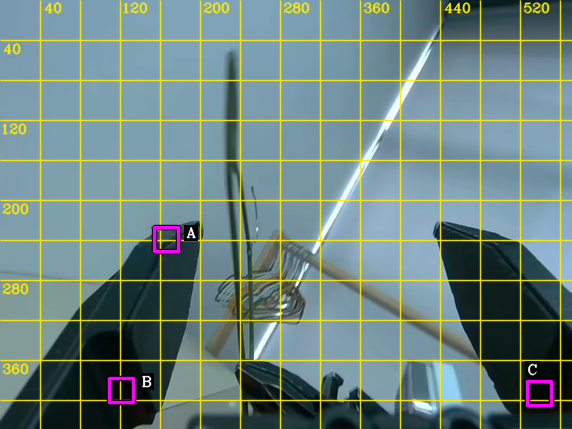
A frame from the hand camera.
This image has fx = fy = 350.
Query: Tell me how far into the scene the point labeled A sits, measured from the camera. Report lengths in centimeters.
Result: roughly 8.2 centimeters
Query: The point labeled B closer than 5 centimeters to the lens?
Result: no
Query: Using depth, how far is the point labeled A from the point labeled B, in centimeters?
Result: roughly 3.2 centimeters
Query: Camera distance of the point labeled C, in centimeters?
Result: roughly 6.6 centimeters
